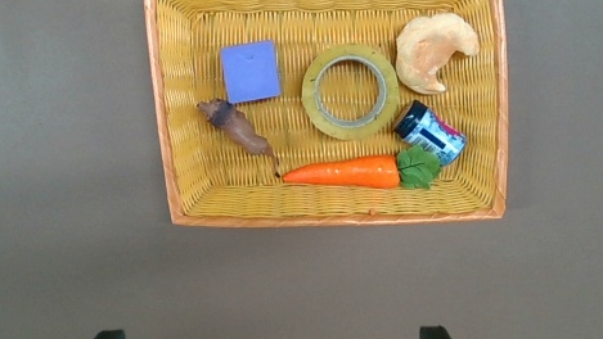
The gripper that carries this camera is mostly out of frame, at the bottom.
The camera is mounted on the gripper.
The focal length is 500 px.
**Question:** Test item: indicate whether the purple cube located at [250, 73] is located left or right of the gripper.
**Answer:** left

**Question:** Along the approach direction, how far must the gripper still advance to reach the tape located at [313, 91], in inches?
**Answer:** 16.7

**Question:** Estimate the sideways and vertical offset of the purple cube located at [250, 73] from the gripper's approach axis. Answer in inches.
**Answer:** 2.0 to the left, then 4.1 up

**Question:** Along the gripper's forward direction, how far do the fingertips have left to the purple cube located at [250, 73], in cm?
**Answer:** 41.0

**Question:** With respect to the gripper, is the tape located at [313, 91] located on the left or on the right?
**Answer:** right

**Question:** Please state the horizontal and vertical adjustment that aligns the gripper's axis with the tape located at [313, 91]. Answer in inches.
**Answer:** 0.8 to the right, then 3.3 up

